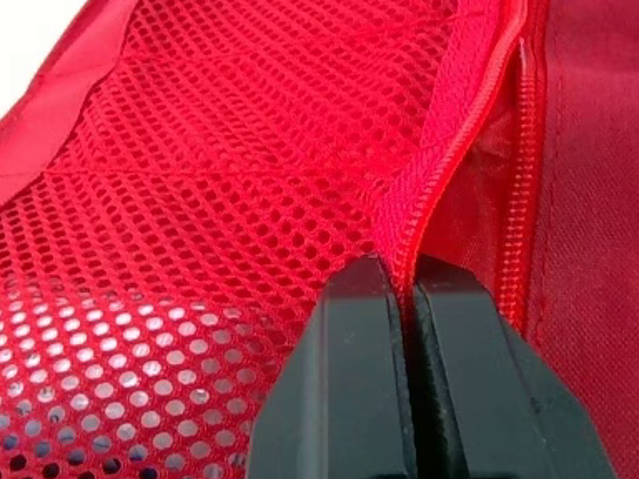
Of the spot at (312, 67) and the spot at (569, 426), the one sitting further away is the spot at (312, 67).
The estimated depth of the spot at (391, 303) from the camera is 75 mm.
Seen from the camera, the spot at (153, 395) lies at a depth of 104 mm.
